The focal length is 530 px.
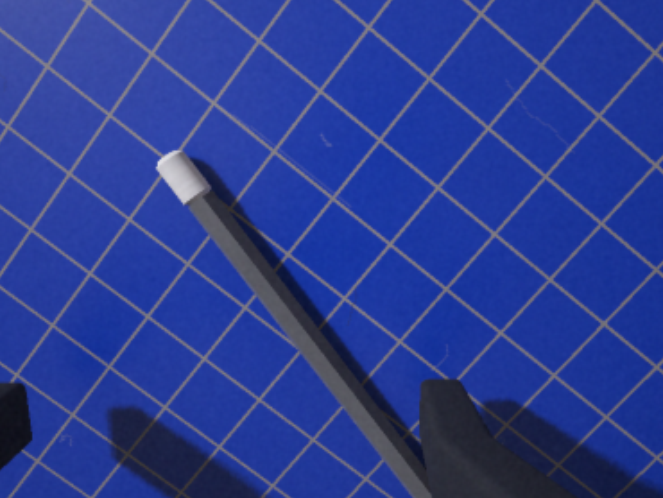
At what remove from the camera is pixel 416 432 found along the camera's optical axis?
13.2 centimetres

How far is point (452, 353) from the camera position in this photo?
4.99 inches

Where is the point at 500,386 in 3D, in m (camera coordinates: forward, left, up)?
(0.128, -0.041, -0.033)

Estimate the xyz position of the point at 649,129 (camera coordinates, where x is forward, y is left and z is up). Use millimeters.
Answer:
(112, -69, 26)

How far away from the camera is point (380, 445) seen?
4.98 inches

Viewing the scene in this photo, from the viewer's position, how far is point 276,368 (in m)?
0.131

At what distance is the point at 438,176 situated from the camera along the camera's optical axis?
11.8cm

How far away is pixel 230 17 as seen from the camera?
114 millimetres

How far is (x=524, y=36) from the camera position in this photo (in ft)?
0.360

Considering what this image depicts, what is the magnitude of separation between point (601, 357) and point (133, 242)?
11.3 centimetres

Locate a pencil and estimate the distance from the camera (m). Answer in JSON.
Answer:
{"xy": [298, 326], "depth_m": 0.122}

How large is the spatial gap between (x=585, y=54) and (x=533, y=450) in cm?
9.3

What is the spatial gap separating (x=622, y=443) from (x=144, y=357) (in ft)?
0.389

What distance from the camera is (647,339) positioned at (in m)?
0.122
